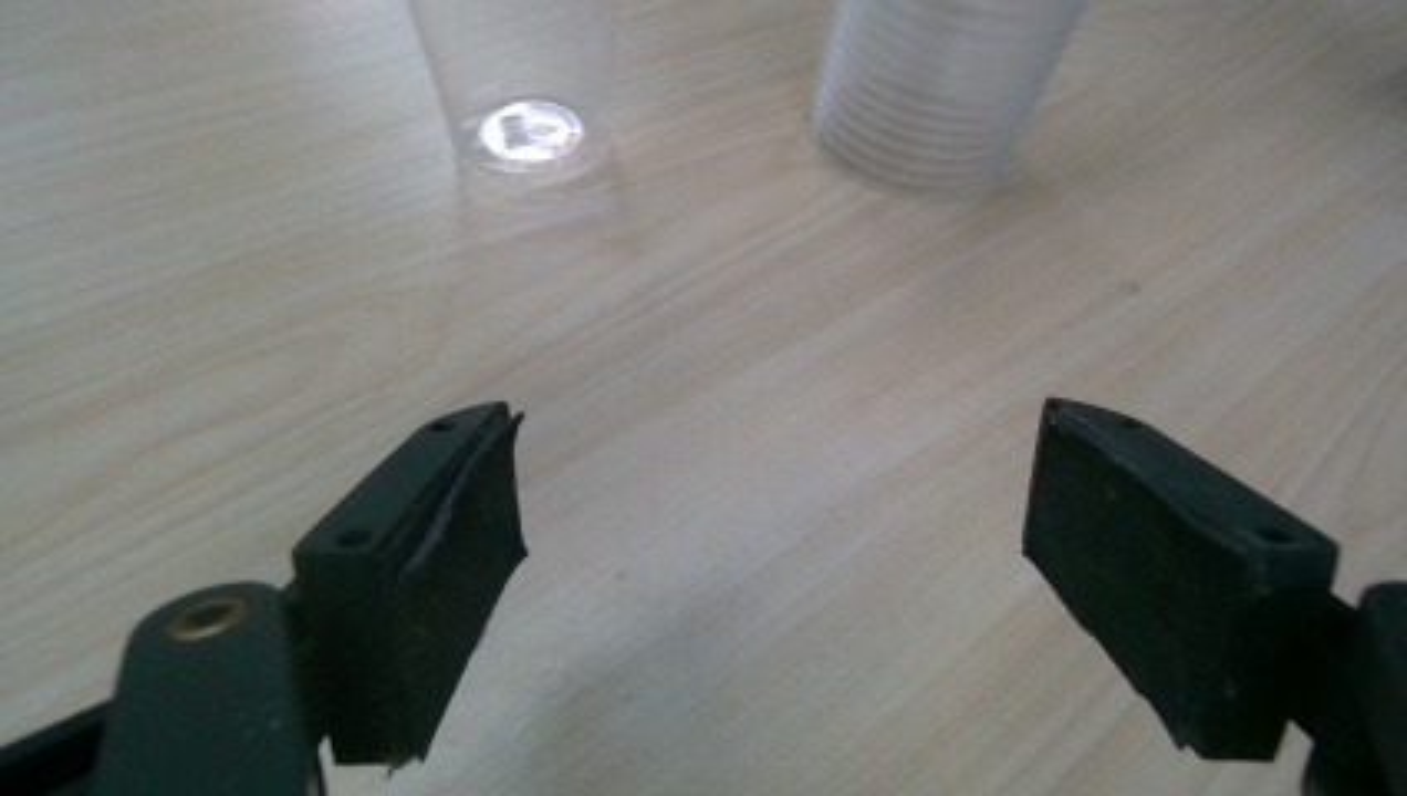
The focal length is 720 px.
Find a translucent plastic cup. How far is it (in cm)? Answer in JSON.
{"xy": [516, 51], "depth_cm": 18.5}
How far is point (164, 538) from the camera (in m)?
0.146
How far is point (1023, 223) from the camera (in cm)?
23.0
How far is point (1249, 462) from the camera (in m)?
0.184
